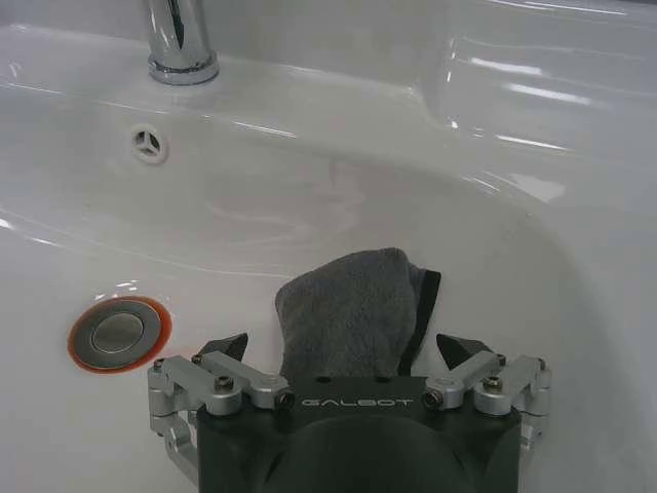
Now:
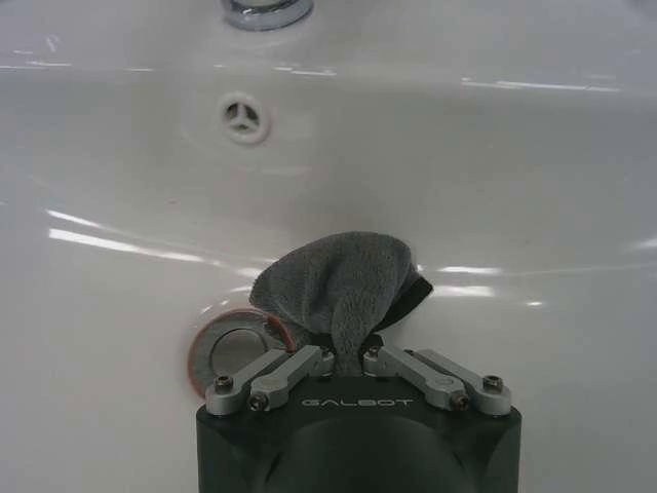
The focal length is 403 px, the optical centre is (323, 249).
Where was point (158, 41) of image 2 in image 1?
[95, 79]
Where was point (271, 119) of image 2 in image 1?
[168, 146]
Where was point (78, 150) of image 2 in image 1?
[15, 151]
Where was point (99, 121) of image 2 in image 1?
[37, 130]
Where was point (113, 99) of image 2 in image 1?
[51, 115]
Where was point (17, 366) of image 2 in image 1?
out of view
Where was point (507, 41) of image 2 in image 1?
[345, 119]
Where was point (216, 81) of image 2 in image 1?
[132, 114]
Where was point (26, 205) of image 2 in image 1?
out of view
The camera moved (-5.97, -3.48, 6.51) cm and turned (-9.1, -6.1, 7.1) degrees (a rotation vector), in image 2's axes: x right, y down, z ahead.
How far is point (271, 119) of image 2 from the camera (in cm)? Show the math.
In image 1: (168, 146)
Lens distortion: small
With the camera's turn undone = (168, 146) rotated by (9.1, 6.1, -7.1) degrees = (194, 98)
Shift in x = 194 − 271 = -77 px
Pixels from centre = 194 − 323 = -129 px
Depth = (focal length × move right − pixels from centre × move ahead) ÷ shift = (403 × (-5.97) − (-129) × 6.51) ÷ (-77) = (-2405.91 − (-839.79)) ÷ (-77) = -1566.12 ÷ (-77) = 20.3 cm
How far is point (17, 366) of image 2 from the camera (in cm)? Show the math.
In image 1: out of view, so can't triangulate
Estimated depth ≈ 25.8 cm
